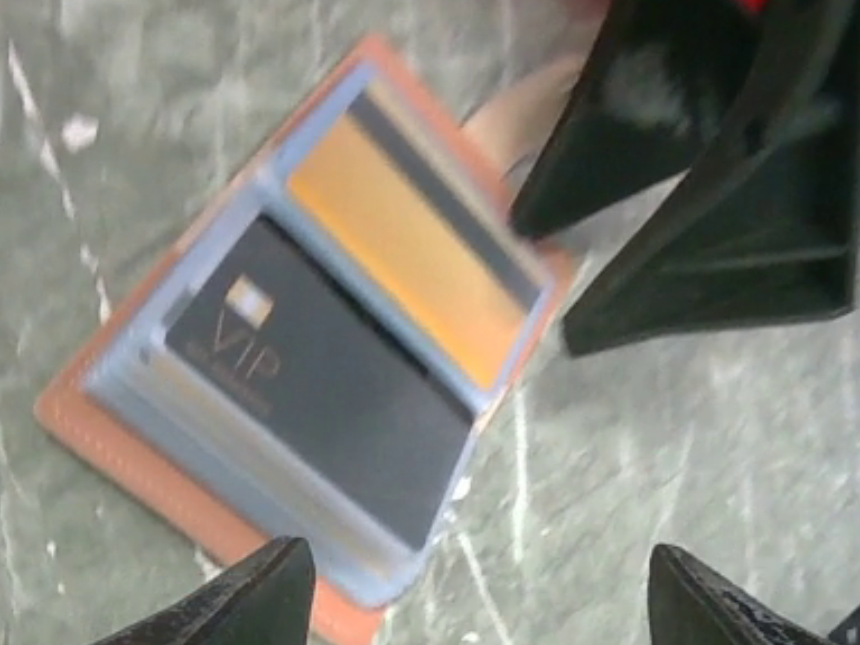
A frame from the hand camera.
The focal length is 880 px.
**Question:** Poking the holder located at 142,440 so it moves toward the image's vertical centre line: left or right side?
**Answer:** left

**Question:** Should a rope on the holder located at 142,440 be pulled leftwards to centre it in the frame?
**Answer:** no

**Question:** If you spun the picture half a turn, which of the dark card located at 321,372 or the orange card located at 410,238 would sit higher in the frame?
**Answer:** the dark card

